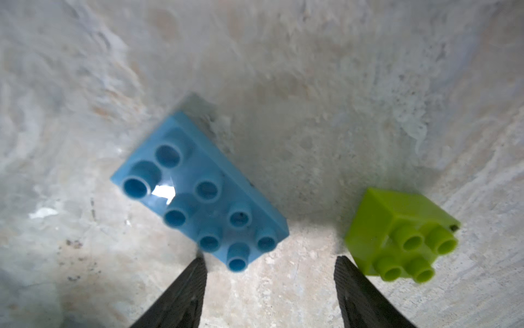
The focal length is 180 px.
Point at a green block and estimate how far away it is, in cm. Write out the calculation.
Location: (401, 231)
Edge pixels: (382, 279), (422, 195)
Apparent size = sqrt((422 - 382)^2 + (279 - 195)^2) = 93 px
Actual size: about 4.0 cm
Distance = focal length * actual size / apparent size = 180 * 4.0 / 93 = 7.7 cm
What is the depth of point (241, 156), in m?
0.074
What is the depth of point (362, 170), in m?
0.082
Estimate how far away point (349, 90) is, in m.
0.067
